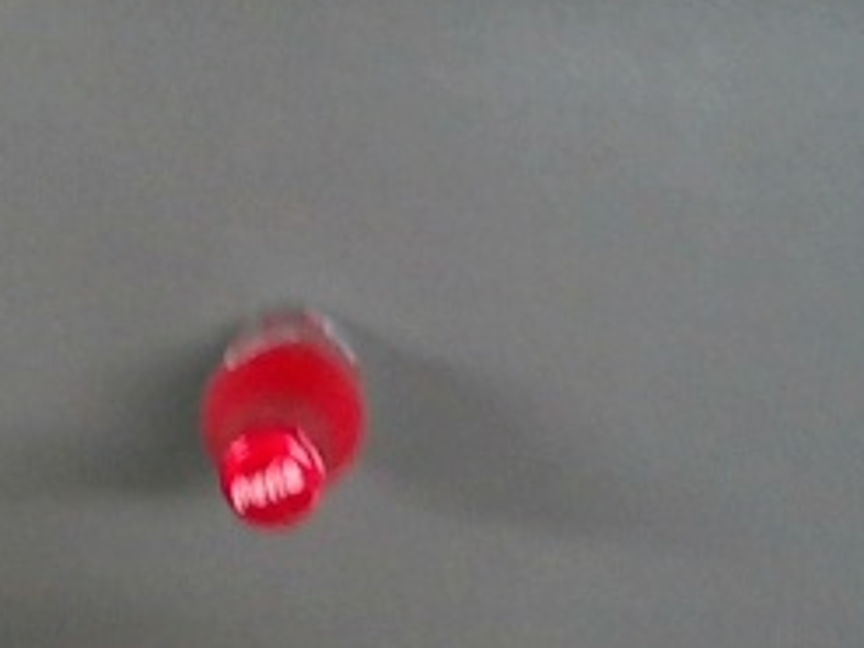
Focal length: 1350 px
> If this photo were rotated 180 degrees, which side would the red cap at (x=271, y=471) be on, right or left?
right
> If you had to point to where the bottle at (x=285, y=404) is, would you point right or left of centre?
left
